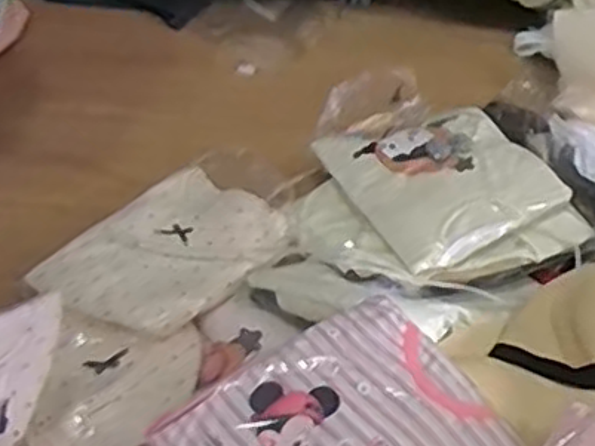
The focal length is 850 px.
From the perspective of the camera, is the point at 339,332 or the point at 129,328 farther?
the point at 129,328

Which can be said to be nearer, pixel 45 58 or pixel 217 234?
pixel 217 234

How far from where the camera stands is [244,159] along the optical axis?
3.734 ft

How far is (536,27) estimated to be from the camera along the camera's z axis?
1402 millimetres

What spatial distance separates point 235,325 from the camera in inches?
35.99

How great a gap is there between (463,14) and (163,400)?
2.938ft

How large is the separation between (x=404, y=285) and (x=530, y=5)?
0.692m

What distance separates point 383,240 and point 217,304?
0.204 m

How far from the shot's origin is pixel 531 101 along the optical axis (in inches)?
50.67

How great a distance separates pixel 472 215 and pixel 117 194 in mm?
467

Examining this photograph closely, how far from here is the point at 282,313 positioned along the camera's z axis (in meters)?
0.904

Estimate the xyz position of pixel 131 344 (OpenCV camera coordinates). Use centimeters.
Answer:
(-16.9, 12.4, 87.0)

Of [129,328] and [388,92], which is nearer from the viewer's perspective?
[129,328]

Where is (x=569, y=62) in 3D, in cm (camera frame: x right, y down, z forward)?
(40.7, -24.0, 126.8)

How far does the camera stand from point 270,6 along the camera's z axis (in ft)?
4.803

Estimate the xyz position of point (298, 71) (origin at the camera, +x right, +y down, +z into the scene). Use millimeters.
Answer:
(3, -233, 1337)

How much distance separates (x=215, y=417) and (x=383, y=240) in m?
0.328

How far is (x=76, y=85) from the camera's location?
4.225 feet

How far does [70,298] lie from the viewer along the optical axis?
92.0 centimetres

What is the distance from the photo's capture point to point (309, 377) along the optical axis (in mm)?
755

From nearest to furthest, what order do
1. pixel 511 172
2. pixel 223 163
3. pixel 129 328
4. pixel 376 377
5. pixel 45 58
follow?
pixel 376 377, pixel 129 328, pixel 511 172, pixel 223 163, pixel 45 58

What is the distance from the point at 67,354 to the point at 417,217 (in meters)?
0.415

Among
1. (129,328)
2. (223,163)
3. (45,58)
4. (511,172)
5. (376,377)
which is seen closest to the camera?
(376,377)
